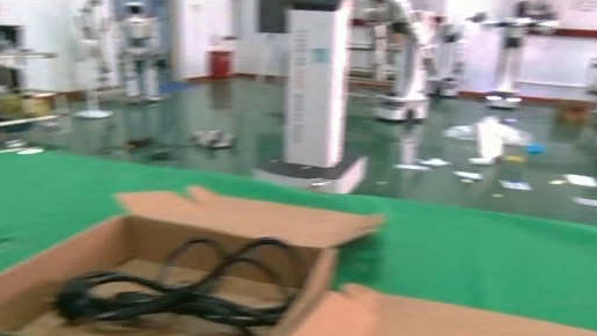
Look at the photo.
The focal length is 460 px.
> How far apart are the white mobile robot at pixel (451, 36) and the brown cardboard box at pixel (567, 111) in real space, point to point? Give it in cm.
Around 188.0 centimeters
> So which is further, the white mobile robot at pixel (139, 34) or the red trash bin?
The red trash bin
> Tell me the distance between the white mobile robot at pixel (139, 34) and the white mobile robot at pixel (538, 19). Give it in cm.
Around 516.9 centimeters
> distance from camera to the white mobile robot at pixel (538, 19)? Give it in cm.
Around 597.2 centimeters
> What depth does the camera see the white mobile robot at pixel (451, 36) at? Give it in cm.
Around 624.9 centimeters
